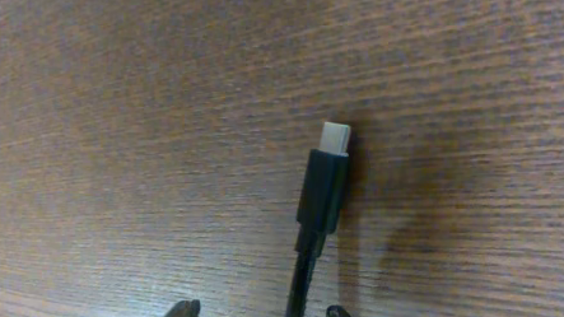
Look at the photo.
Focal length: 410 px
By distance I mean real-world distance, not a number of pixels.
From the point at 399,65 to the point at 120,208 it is 4.6in.
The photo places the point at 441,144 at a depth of 3.5in.
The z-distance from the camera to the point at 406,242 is 3.8in.
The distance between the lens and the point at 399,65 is 3.6in.
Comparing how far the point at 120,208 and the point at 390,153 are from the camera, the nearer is the point at 390,153.
